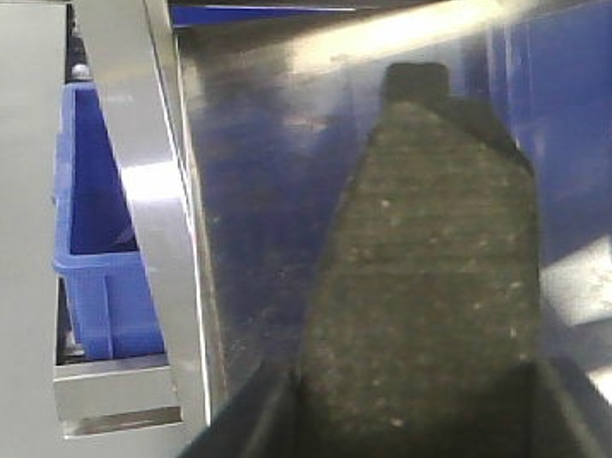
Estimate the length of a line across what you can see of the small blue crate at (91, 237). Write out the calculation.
Actual size ≈ 26.9 cm
Edges: (61, 129), (124, 356)
Size in the image = sqrt((124 - 61)^2 + (356 - 129)^2) = 236 px
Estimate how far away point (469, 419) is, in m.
0.109
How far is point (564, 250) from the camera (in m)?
0.462
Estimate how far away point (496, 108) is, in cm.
57.6
